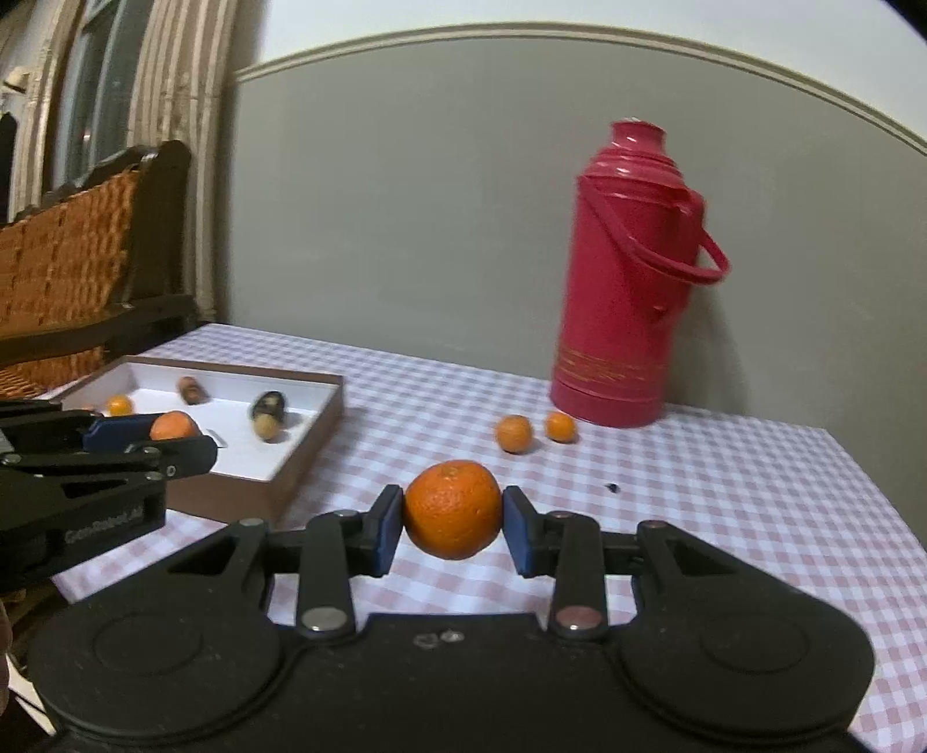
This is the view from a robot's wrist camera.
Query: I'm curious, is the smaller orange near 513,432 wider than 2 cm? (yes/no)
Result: Yes
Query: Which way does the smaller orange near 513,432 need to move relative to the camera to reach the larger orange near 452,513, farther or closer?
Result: Closer
